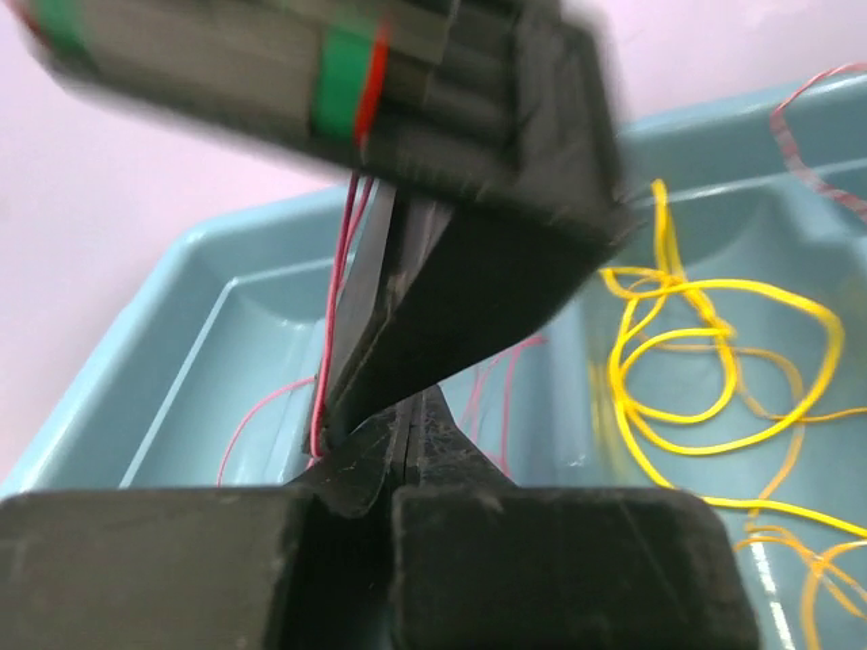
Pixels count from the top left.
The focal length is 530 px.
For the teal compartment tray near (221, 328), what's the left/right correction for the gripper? It comes to 14.0 centimetres left.
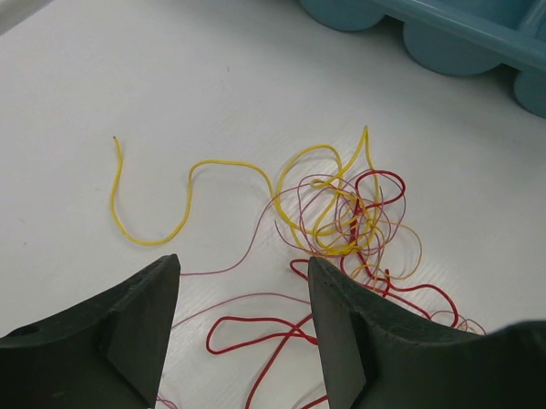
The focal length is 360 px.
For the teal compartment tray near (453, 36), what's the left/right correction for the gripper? It comes to 18.5 centimetres right.
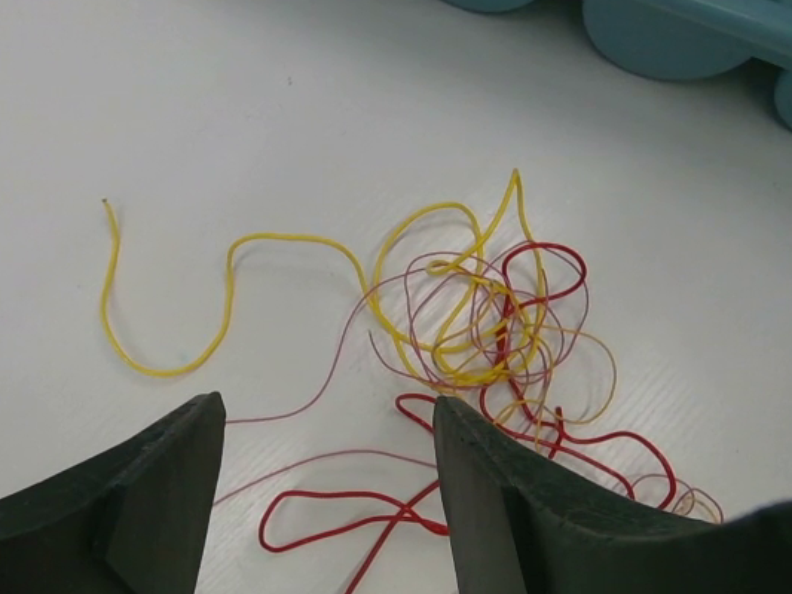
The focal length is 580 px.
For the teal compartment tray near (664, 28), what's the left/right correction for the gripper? It comes to 18.2 centimetres right.
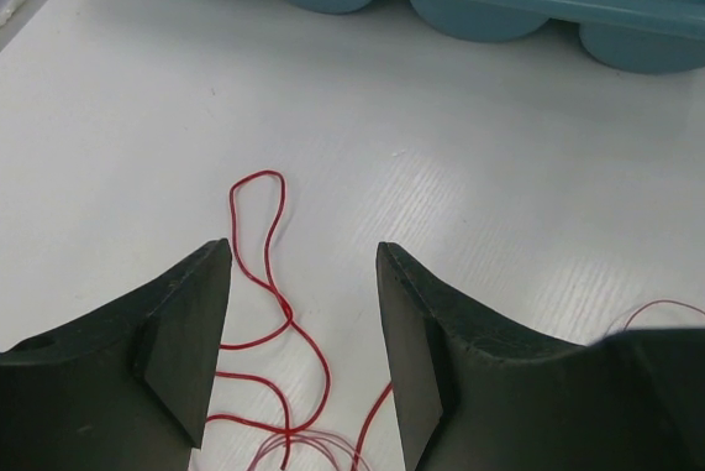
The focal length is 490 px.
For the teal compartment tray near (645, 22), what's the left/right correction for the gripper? It comes to 19.5 centimetres right.
